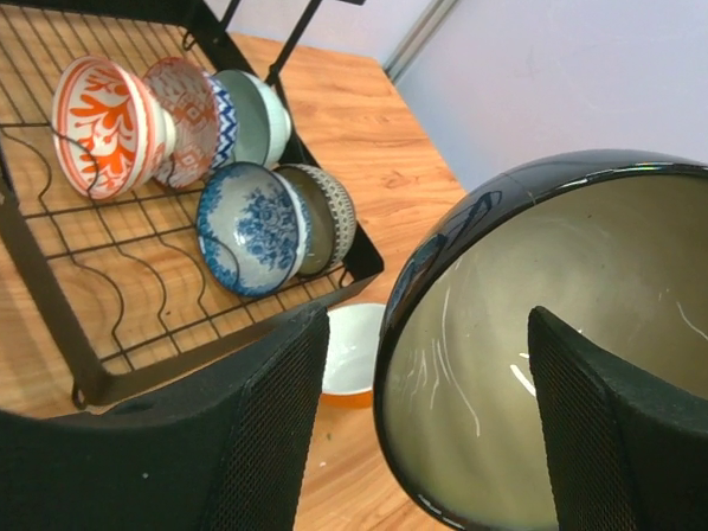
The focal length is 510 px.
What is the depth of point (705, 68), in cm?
68.9
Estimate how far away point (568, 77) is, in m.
0.800
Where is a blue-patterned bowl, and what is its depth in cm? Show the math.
Position in the image: (251, 211)
Endpoints: (206, 185), (294, 273)
Size in pixels = √((294 − 206)² + (273 − 185)²) = 124 px
Actual size ≈ 11.5 cm
Distance from the camera = focal length × actual size / size in pixels = 510 × 11.5 / 124 = 47.3 cm
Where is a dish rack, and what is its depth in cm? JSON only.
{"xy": [142, 318], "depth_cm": 41.8}
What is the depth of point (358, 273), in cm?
56.1
